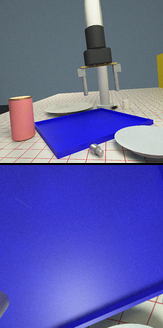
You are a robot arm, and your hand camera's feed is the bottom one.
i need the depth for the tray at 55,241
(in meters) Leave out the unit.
0.208
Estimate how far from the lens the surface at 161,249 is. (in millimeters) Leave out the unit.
221
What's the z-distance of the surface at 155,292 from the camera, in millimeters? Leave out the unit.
219
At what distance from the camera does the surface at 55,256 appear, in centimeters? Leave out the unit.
21.1
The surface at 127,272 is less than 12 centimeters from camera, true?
no
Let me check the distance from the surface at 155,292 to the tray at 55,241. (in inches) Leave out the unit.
5.2
